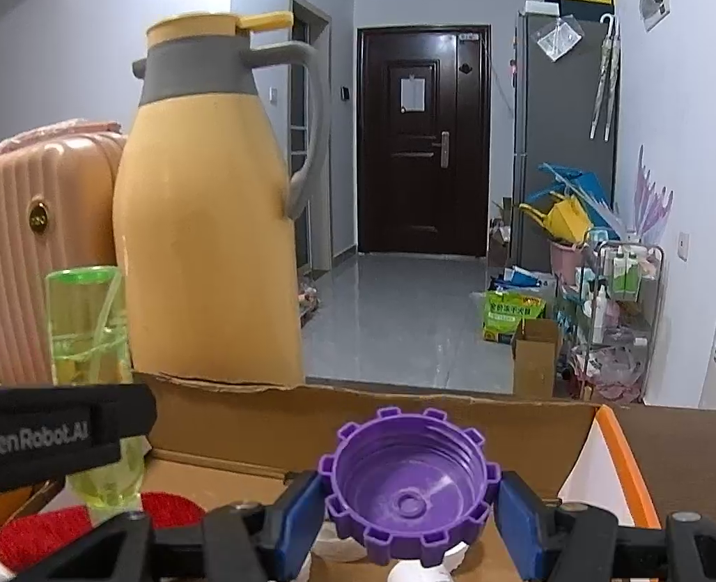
Operator: Can you measure the spot at pixel <344, 157> to the spot at pixel <44, 17> (feet)?
Robot: 9.1 ft
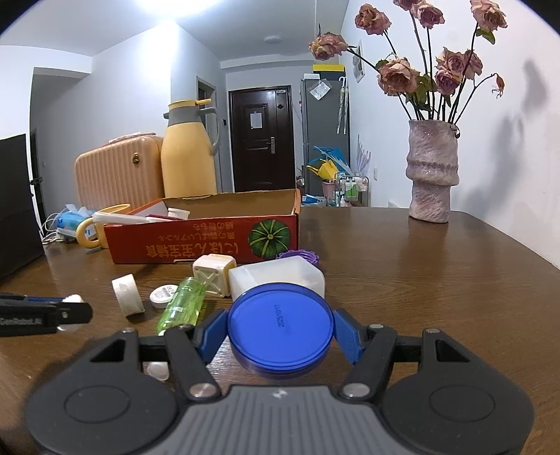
Operator: Can you measure the spot at pixel <270, 56> to the spot at pixel <246, 310> (feet)?
Robot: 16.2 ft
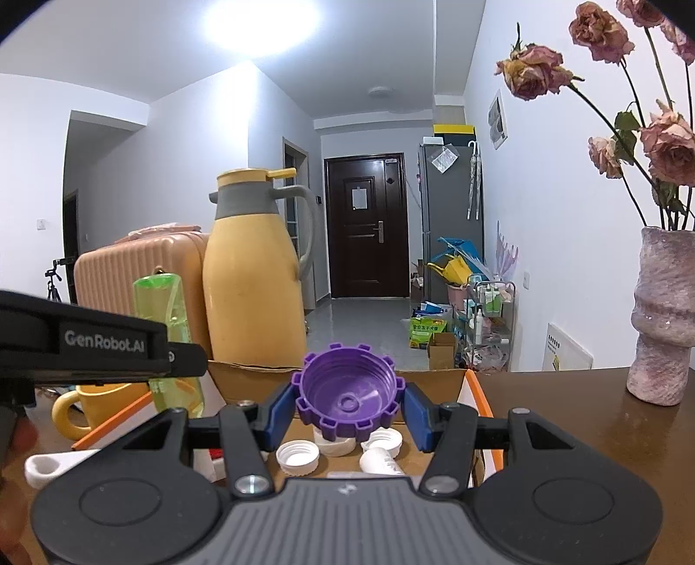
Operator: Can you measure the spot at pixel <111, 146> to the spot at pixel <178, 170> (feet)?
Robot: 4.6 ft
